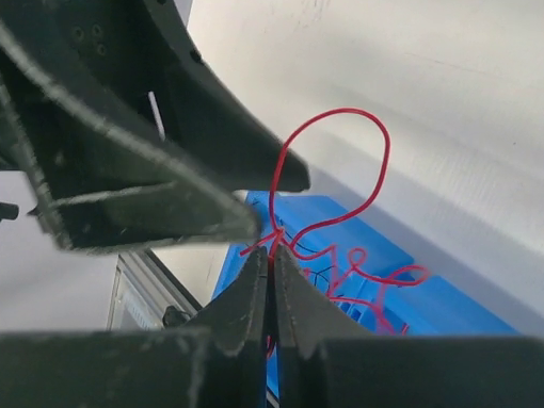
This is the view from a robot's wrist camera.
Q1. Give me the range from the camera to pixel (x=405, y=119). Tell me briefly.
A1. The camera is 41.0 centimetres from pixel (x=405, y=119).

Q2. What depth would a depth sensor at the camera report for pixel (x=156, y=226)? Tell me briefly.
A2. Around 16.2 centimetres.

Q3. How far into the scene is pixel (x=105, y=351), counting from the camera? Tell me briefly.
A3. Looks like 3.3 centimetres.

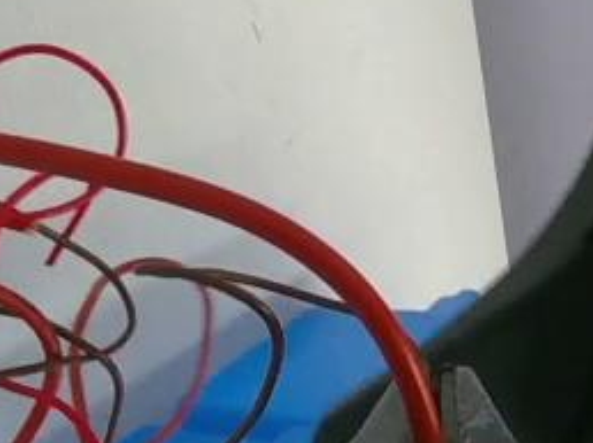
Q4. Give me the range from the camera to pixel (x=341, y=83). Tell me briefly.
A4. The camera is 59.9 centimetres from pixel (x=341, y=83).

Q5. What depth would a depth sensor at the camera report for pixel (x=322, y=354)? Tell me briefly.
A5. Around 49.0 centimetres.

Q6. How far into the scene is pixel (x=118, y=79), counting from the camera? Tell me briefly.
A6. Looks like 44.5 centimetres.

